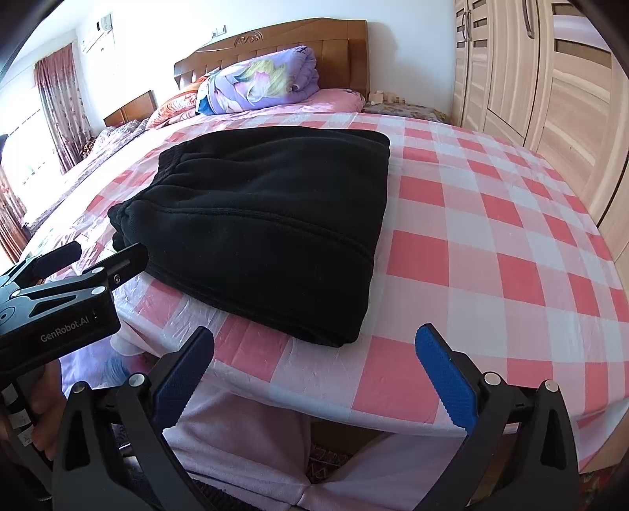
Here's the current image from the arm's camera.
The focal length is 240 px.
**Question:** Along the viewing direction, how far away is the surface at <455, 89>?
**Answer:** 110.4 cm

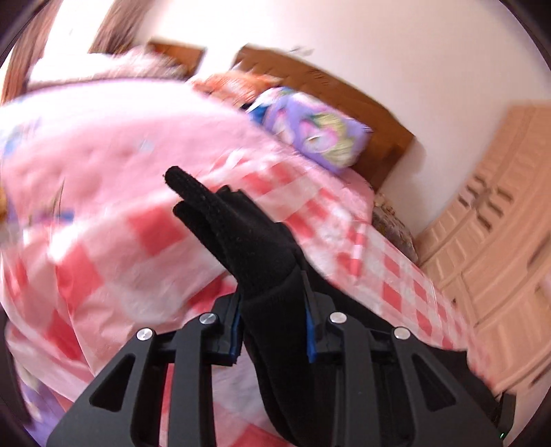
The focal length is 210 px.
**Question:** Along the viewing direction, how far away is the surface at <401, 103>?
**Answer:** 126.8 cm

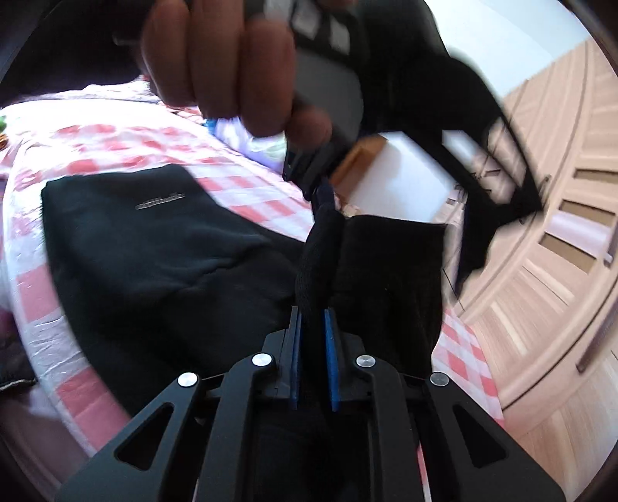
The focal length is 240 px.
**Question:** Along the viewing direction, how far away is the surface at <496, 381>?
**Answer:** 32.7 cm

